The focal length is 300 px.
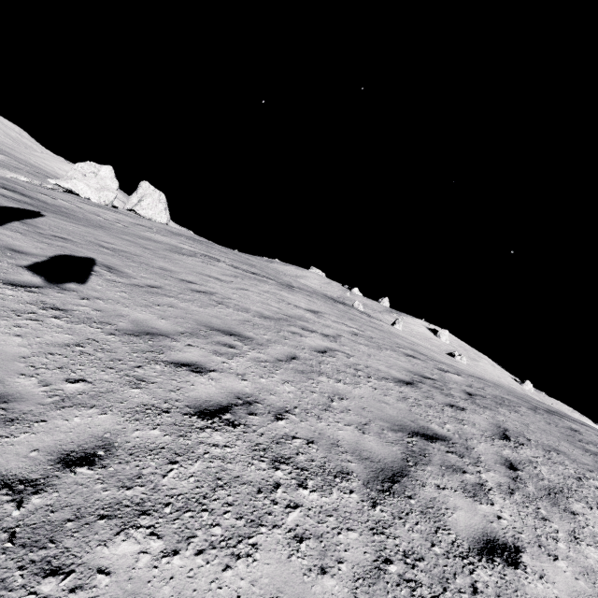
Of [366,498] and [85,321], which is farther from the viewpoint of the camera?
[85,321]

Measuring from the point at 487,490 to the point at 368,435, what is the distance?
1.64m

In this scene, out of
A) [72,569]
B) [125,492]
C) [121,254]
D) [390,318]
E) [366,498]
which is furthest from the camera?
[390,318]

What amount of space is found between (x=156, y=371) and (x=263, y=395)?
150 centimetres

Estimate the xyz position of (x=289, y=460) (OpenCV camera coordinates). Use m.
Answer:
(-0.11, 1.74, 3.23)

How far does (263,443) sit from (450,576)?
2017mm

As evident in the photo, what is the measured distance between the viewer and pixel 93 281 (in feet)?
20.9

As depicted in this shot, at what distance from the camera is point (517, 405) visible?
31.9 ft

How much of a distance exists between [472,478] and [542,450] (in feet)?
10.4

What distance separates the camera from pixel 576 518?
4.05 meters

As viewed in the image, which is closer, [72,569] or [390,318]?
[72,569]

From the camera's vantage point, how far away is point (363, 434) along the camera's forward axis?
4.31 m

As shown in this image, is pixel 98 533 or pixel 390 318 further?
pixel 390 318

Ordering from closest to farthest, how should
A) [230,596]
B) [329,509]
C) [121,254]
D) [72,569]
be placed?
[72,569] → [230,596] → [329,509] → [121,254]

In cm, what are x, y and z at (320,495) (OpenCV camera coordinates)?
(21, 191, 291)

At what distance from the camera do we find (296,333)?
8.32 metres

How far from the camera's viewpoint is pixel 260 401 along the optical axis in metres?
4.16

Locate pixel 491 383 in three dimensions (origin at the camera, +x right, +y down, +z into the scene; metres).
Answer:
(8.36, 3.68, 13.02)

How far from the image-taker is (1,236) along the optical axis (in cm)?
690

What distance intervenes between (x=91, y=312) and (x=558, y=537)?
712cm

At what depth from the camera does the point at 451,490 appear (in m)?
3.72

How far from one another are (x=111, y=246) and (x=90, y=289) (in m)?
5.80

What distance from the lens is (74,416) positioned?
2.74 meters
